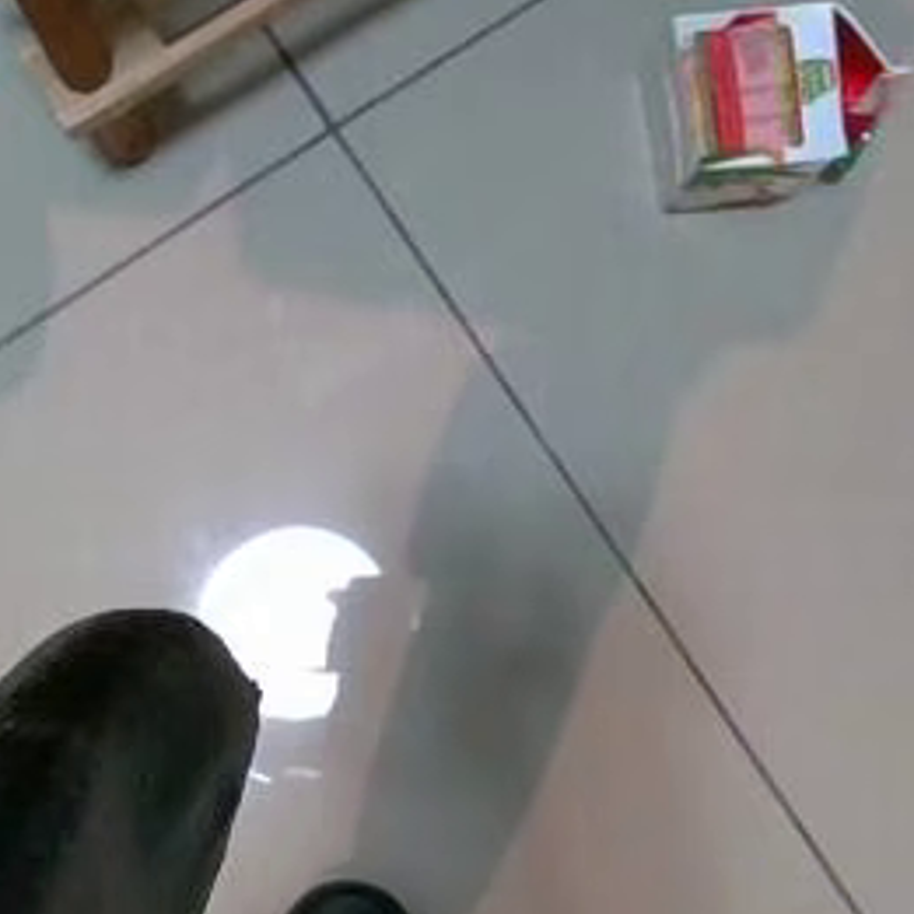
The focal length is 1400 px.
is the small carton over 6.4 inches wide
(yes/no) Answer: no
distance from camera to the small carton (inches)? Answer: 24.4 inches
